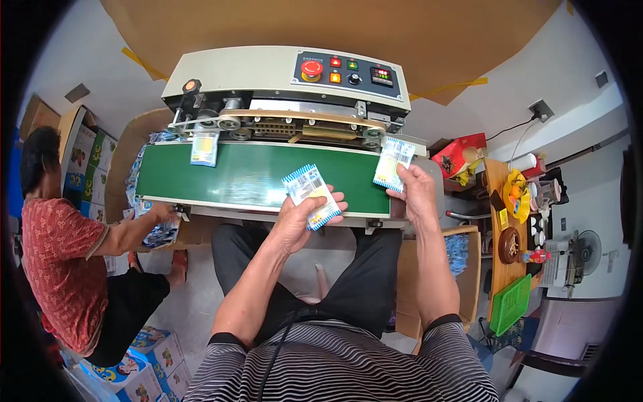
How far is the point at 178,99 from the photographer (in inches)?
13.63

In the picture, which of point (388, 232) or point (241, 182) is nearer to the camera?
point (241, 182)

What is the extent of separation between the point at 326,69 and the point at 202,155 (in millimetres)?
317

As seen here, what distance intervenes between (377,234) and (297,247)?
0.34m

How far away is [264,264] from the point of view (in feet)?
1.08

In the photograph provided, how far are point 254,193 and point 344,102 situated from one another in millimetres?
259

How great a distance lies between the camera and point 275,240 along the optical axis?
1.084 feet

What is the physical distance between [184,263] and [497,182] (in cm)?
167.1

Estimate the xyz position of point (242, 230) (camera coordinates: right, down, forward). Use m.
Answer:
(-0.256, 0.105, 0.609)

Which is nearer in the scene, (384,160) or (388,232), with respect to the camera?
(384,160)

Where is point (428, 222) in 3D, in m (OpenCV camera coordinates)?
(0.194, 0.046, 0.342)

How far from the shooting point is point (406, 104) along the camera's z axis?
0.37m

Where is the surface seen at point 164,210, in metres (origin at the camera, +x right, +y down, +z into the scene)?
(-0.576, 0.048, 0.577)

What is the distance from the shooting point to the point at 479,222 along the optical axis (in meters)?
1.17

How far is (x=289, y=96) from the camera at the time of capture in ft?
1.17

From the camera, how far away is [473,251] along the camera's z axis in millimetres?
636

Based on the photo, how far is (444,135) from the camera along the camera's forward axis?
82.1 centimetres

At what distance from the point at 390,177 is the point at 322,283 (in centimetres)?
62.4

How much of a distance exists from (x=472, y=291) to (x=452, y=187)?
0.65m

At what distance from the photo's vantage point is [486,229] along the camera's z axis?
1.18 m
